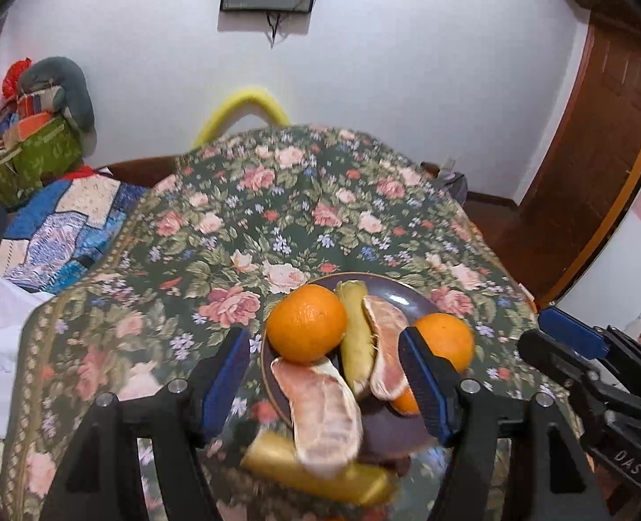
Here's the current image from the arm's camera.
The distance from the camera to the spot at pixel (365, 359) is 208 millimeters.
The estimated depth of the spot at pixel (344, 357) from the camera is 218 millimeters.
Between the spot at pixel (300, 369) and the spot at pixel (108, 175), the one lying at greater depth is the spot at pixel (108, 175).
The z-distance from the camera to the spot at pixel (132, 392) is 163 millimeters.
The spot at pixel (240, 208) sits 405 millimeters from the camera.
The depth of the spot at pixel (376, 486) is 135 millimeters.
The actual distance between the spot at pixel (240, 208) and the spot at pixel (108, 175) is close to 623 millimeters.
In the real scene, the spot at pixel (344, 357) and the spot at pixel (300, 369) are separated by 38 millimeters, point to point.
